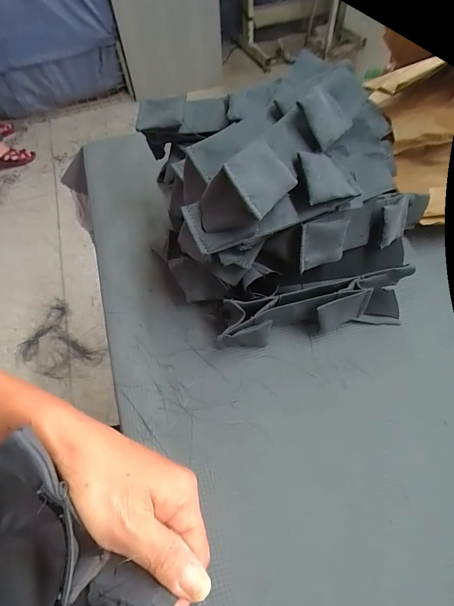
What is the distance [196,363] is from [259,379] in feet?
0.211

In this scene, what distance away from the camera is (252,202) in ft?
0.777

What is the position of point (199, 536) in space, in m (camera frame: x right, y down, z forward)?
(-0.015, 0.129, 0.186)

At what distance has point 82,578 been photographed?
0.532 ft

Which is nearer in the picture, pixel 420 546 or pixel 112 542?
pixel 112 542

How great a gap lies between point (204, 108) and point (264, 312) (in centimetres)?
22.3

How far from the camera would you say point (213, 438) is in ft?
0.962

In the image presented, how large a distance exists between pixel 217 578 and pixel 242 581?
0.018 metres

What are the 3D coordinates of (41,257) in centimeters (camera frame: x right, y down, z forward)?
(-96.9, -24.0, 175.7)

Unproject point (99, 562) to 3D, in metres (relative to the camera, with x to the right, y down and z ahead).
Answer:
(-0.064, 0.130, 0.168)

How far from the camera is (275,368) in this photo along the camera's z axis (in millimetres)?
324

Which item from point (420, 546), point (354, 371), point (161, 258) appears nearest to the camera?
point (420, 546)

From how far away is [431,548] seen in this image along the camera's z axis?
0.810ft

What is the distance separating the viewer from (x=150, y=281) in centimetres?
39.5

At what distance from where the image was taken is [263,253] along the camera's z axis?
1.040ft

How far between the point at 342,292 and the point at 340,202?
0.258 ft

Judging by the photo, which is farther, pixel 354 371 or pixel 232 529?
pixel 354 371

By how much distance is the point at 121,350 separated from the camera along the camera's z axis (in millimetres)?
349

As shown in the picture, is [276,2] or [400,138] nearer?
[400,138]

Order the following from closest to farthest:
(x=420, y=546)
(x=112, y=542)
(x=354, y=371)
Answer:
(x=112, y=542)
(x=420, y=546)
(x=354, y=371)

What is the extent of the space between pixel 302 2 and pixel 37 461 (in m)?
2.723

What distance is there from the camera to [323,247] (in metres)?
0.306

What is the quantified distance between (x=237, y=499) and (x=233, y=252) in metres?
0.201
